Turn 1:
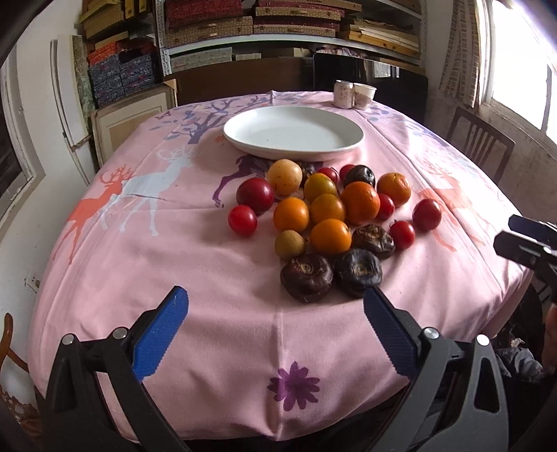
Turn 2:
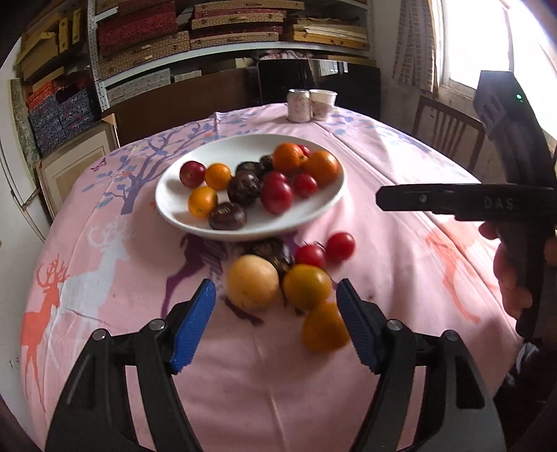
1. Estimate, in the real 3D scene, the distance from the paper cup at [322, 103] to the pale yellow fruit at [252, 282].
roughly 20.8 inches
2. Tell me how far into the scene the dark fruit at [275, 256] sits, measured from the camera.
It's roughly 7.4 inches from the lens.
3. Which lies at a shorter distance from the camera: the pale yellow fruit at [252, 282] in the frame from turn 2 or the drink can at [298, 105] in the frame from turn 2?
The pale yellow fruit is the nearer one.
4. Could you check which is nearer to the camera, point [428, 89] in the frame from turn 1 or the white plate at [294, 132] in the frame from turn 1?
The white plate at [294, 132] in the frame from turn 1 sits closer.
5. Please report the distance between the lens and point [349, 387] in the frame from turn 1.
Its depth is about 4.1 inches.
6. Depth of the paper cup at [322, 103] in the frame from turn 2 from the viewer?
Depth: 19.5 inches.
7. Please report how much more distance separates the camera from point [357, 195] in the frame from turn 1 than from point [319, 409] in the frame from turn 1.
Point [357, 195] in the frame from turn 1 is 4.1 inches farther back.
